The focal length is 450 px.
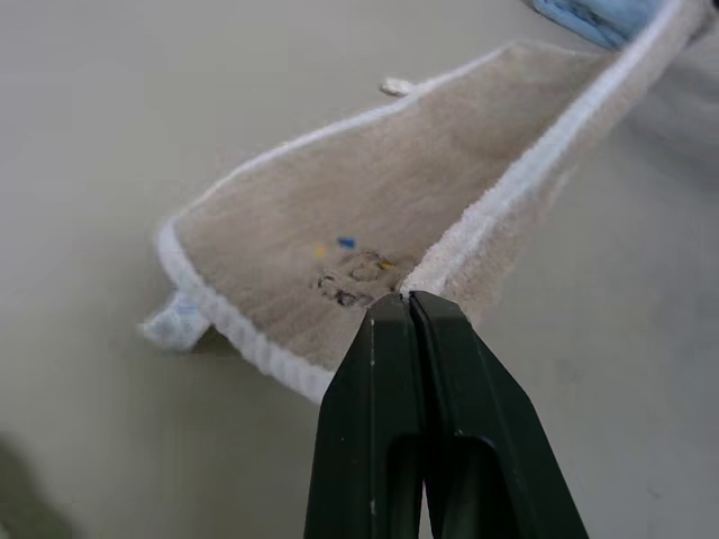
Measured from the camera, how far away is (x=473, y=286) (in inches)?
4.88

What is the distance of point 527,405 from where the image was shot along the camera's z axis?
2.51 inches

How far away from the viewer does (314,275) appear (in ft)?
0.736

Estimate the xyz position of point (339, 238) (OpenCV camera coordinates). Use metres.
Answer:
(-0.011, -0.019, 0.244)

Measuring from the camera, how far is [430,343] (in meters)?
0.072

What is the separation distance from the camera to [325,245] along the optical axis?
0.239m

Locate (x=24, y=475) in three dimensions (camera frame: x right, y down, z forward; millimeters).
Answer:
(-127, 77, 165)

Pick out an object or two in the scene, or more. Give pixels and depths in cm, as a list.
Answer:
- small white loop tag [174, 323]: 20.7 cm

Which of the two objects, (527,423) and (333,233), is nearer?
(527,423)

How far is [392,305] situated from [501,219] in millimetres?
63

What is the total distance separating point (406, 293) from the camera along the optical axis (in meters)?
0.109

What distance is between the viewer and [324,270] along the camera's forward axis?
0.228 metres

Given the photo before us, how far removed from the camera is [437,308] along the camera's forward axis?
8.1 cm

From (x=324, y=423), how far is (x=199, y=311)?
15.7 cm

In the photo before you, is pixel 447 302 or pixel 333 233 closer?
pixel 447 302

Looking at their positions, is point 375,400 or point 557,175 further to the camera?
point 557,175

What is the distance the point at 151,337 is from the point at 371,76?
268 millimetres

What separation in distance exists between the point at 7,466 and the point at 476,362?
0.190 metres
